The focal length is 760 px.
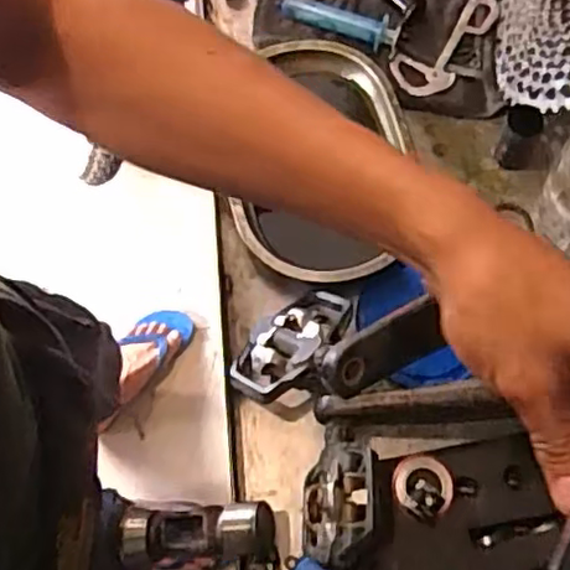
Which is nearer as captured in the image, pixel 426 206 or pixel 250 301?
pixel 426 206

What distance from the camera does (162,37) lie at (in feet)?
1.141

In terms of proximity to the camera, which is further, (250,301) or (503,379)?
(250,301)

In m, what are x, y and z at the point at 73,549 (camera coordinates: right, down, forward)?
(-0.158, 0.197, 0.592)

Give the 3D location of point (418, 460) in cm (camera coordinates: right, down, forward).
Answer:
(8.8, 11.4, 50.4)

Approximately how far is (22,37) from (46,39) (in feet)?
0.033

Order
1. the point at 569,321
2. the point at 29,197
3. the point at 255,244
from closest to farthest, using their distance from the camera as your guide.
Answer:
1. the point at 569,321
2. the point at 255,244
3. the point at 29,197

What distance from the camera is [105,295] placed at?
142.7cm

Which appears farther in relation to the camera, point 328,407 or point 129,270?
point 129,270

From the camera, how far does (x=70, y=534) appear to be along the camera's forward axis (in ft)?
1.905

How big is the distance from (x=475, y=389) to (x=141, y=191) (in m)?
1.059

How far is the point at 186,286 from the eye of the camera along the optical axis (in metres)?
1.463

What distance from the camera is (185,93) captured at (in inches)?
13.79

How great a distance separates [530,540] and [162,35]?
1.250 ft

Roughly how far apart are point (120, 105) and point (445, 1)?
1.437 feet

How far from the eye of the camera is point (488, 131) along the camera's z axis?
64.9 cm

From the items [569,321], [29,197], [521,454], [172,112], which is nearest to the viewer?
[569,321]

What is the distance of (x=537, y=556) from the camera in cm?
48.6

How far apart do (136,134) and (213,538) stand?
0.273 m

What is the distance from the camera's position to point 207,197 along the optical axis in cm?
144.8

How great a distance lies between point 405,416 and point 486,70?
32.6 centimetres

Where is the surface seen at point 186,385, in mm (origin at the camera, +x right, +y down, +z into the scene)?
(-183, 186, 1440)

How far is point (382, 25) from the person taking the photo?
2.178 ft
